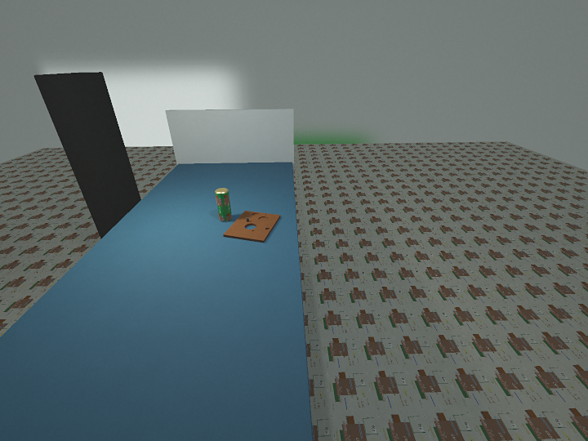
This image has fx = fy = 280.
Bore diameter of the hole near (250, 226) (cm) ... 4.7 cm
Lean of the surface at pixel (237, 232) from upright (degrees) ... 89°
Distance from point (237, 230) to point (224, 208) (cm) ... 11.7 cm
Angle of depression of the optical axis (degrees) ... 30°
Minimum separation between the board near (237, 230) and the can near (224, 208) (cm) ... 2.9 cm
